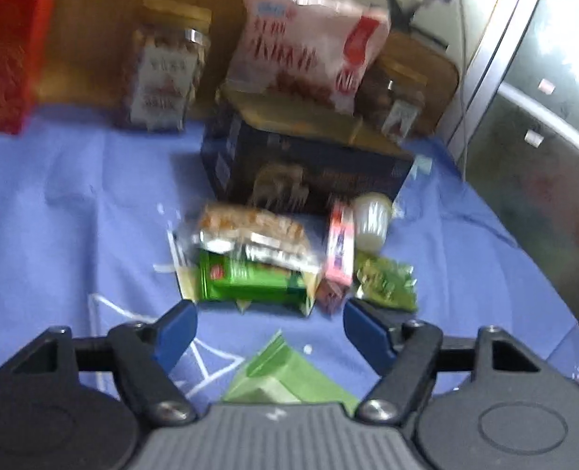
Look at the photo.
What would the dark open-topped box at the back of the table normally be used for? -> Holding or storing things
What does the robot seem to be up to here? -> It seems to be picking up or sorting small packaged items on a table.
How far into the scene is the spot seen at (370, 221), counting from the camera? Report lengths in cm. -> Around 32.6 cm
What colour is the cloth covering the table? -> The cloth is blue.
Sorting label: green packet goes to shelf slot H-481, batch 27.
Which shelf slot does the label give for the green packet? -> Slot H-481
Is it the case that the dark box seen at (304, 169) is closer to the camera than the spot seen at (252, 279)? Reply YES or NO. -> NO
